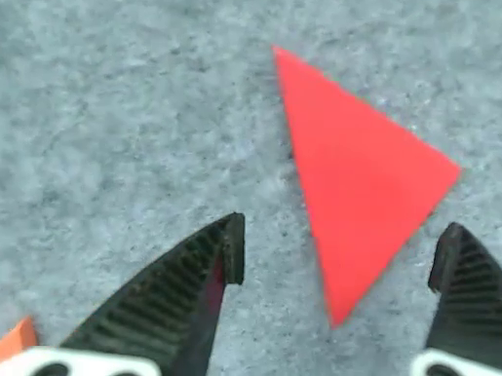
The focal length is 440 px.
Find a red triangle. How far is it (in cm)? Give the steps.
Position in the image: (372, 181)
Opposite edges: (302, 187), (445, 156)
Span in pixels = √((445 - 302)² + (187 - 156)²) = 146 px
True span ≈ 4.5 cm
Distance = focal length · true span / span in pixels = 440 · 4.5 / 146 = 13.6 cm
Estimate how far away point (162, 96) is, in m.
0.13
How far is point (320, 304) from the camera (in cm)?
15.4
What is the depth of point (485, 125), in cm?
13.6
